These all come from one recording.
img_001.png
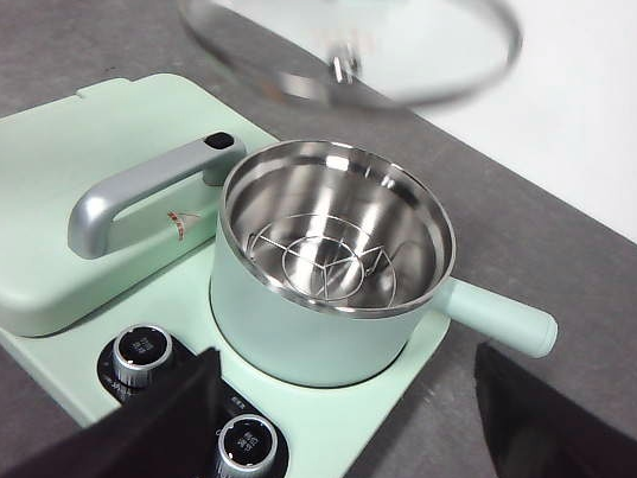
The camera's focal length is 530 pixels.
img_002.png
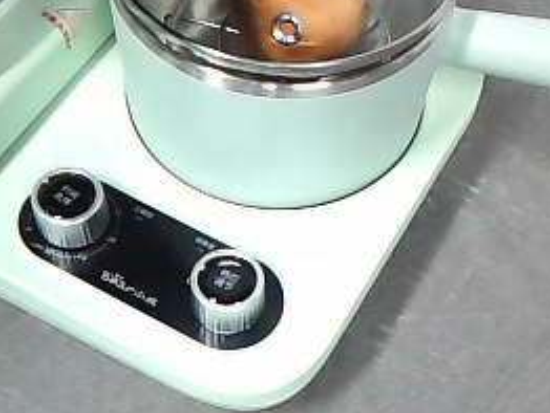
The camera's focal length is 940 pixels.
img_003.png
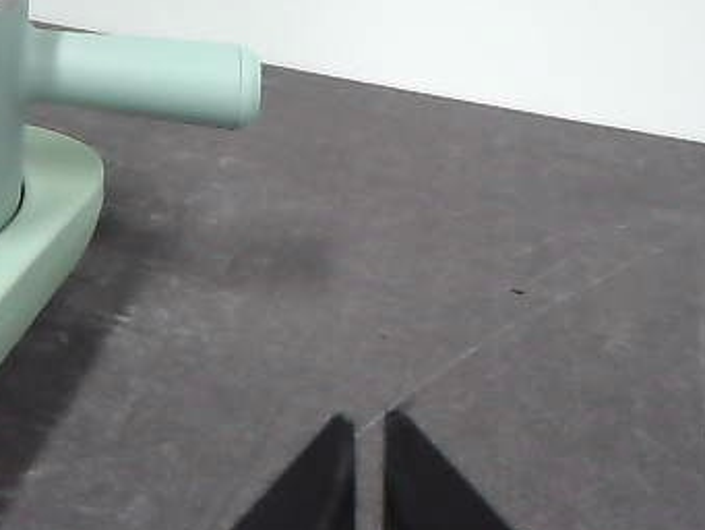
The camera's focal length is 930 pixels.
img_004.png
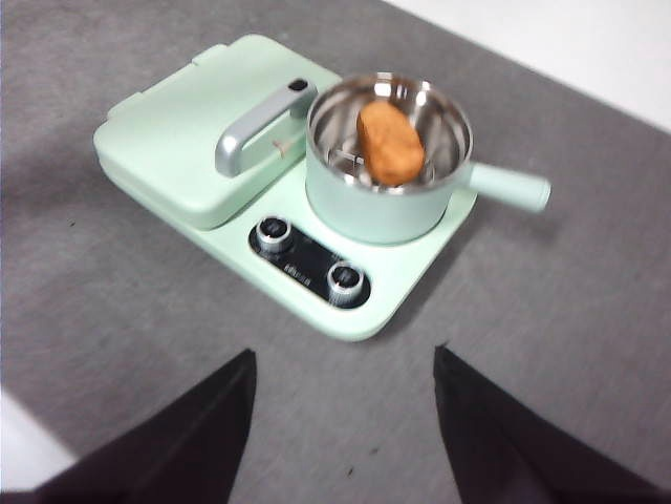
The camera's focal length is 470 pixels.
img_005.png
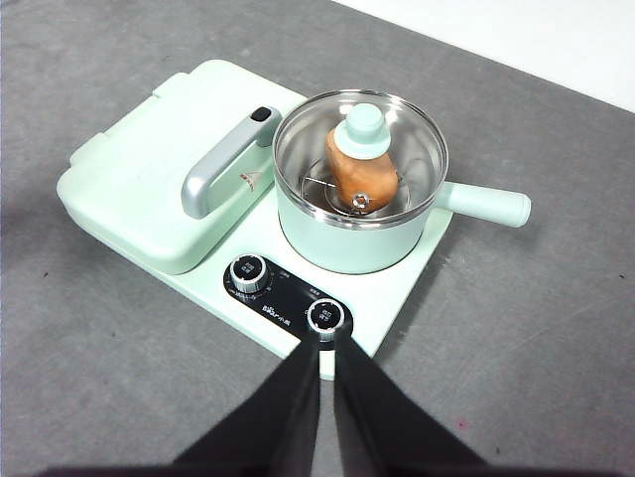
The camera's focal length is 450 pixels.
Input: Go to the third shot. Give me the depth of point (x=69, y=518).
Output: approximately 0.297 meters
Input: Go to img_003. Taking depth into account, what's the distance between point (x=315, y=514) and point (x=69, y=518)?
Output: approximately 0.226 meters
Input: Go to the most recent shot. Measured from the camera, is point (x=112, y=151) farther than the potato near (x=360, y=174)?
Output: yes
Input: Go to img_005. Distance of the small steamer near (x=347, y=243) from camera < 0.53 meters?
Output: yes
